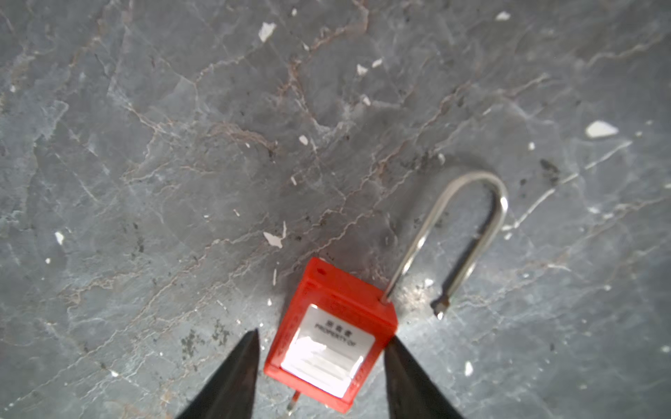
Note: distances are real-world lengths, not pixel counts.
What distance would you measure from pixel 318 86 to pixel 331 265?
0.07 meters

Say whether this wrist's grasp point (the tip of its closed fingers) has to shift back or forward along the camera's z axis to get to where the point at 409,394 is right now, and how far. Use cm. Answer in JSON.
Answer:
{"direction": "back", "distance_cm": 2.7}

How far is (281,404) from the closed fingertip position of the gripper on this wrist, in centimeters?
6.1

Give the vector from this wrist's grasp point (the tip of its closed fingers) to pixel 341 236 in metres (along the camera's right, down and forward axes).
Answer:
(0.010, -0.040, 0.007)

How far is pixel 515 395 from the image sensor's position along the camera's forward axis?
10.9cm

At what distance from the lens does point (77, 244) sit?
0.12 metres

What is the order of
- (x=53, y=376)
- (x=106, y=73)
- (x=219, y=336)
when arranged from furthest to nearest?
1. (x=53, y=376)
2. (x=219, y=336)
3. (x=106, y=73)

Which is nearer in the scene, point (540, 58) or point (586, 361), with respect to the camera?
point (540, 58)

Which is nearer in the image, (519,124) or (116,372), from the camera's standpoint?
(519,124)

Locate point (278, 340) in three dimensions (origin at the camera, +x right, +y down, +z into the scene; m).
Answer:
(-0.017, 0.049, 0.094)

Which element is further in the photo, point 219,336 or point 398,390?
point 219,336

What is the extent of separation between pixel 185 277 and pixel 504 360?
152 mm

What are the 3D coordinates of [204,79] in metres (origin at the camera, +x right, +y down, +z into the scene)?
(-0.046, -0.048, 0.093)

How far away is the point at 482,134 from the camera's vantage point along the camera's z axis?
87 mm

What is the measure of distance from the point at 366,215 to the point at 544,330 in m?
0.09

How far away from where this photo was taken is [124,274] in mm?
119

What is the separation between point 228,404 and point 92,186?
0.368 feet

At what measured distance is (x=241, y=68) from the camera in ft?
0.30

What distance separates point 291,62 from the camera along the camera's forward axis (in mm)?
89

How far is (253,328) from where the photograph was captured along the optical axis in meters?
0.12

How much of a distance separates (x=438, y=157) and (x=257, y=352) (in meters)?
0.10

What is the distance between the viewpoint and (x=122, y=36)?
9.3 cm

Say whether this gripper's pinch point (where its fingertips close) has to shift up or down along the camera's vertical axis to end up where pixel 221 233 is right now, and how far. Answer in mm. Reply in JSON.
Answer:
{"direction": "up", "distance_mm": 40}

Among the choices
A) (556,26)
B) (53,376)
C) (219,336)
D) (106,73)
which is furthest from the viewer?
(53,376)

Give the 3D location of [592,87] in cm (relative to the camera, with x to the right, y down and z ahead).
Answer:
(9.2, -3.9, 8.0)

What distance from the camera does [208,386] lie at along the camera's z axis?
65mm

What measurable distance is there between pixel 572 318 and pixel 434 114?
9.8cm
